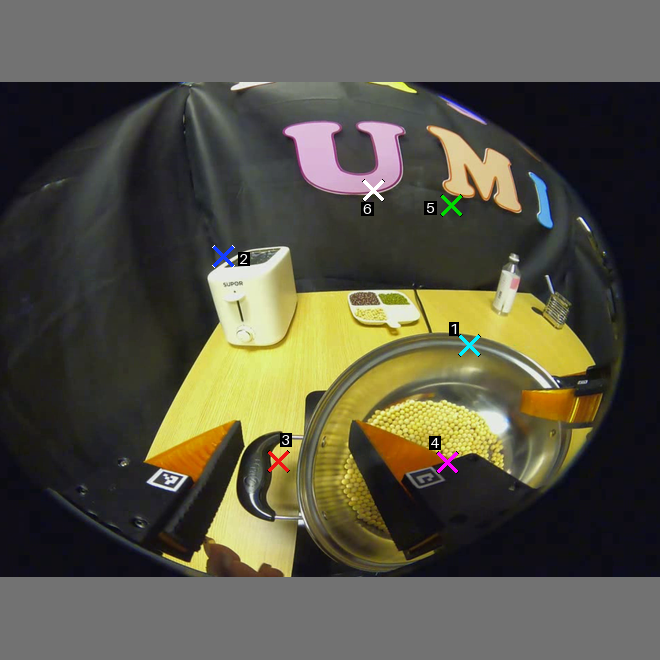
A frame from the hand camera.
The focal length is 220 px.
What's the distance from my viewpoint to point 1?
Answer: 20.0 centimeters
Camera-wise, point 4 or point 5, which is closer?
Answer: point 4
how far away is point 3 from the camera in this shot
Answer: 20.7 centimeters
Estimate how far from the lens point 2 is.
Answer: 54.3 centimeters
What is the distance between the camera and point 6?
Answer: 45.6 centimeters
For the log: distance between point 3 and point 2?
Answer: 59.0 centimeters
